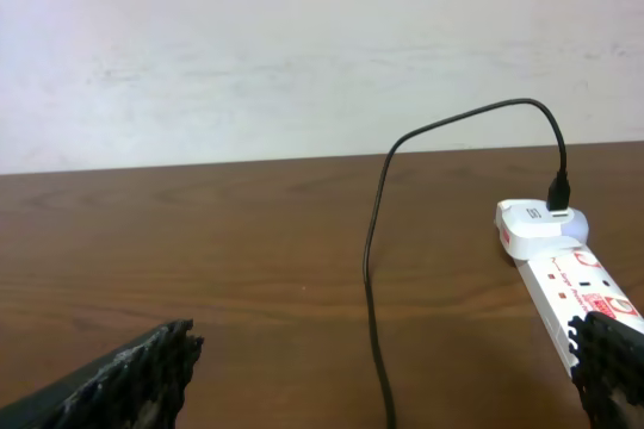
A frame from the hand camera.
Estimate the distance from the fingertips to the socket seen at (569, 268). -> approx 27.7 cm
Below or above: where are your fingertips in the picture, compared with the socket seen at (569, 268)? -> below
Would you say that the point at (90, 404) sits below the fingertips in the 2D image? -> yes
